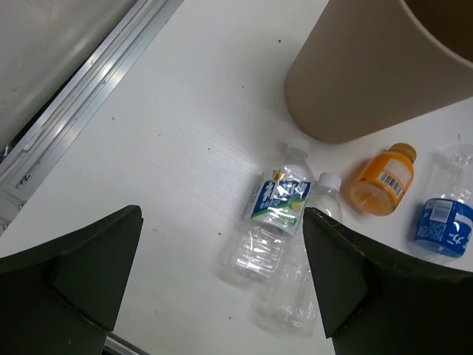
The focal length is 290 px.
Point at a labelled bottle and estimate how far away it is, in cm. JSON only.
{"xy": [380, 188], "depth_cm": 37.9}
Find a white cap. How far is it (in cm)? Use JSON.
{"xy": [330, 180], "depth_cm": 39.0}
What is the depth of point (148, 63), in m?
0.418
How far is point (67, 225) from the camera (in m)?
0.367
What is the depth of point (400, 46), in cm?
22.4
